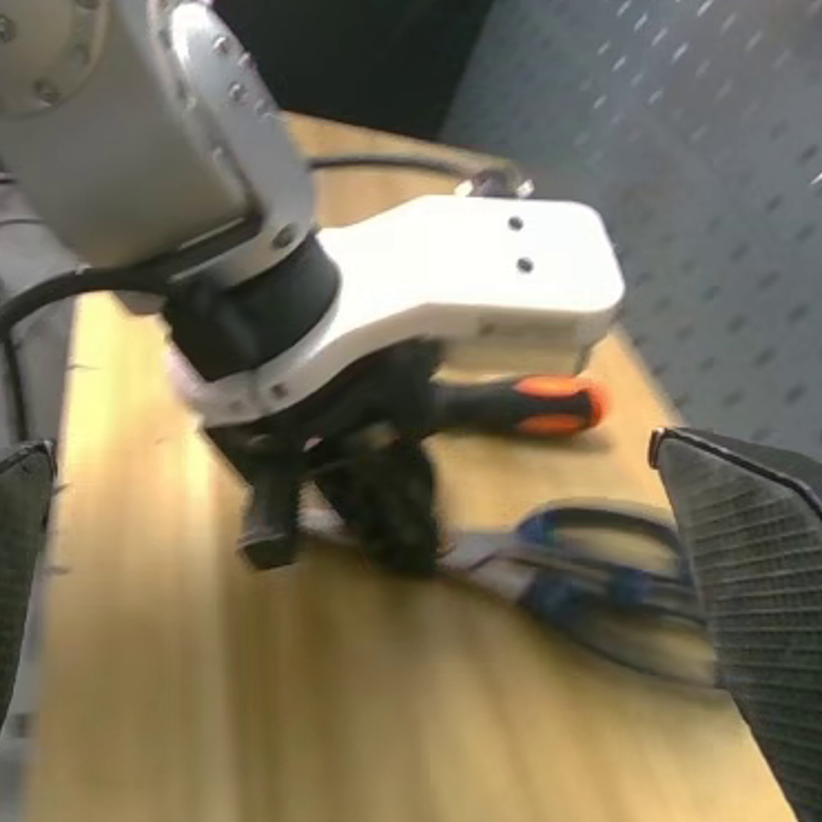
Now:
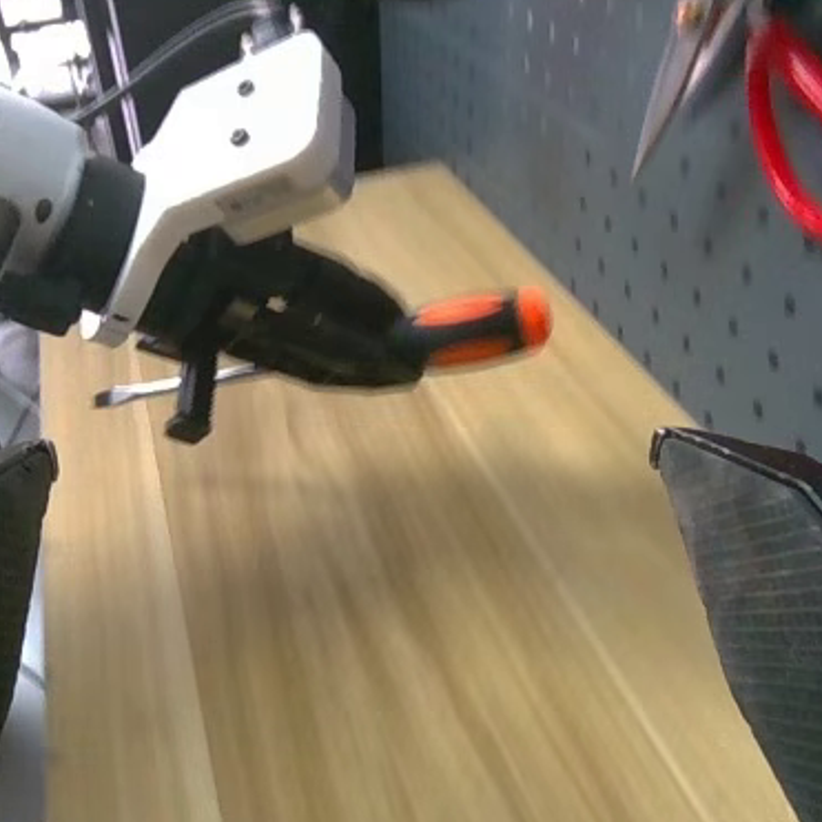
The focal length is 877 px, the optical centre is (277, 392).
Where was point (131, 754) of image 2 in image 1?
[140, 595]
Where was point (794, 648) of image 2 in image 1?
on the gripper
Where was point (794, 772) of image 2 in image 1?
on the gripper
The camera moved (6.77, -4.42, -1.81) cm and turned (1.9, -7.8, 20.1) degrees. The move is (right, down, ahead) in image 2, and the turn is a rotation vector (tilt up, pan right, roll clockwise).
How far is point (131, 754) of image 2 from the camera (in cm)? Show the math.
Match in image 1: (140, 595)
Lens distortion: small
Without the rotation = (140, 595) rotated by (-1.9, 7.8, -20.1) degrees = (340, 638)
Parallax in x = 340 - 131 = 209 px
Pixels from centre = 340 - 277 = 63 px
Depth = (focal length × move right - pixels from centre × move ahead) / parallax = (877 × 6.77 - 63 × (-1.81)) / 209 = (5937.29 - (-114.03)) / 209 = 6051.32 / 209 = 29.0 cm
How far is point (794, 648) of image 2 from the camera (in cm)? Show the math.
Match in image 1: it moves with the camera, so can't triangulate
Depth by eye ≈ 7.8 cm
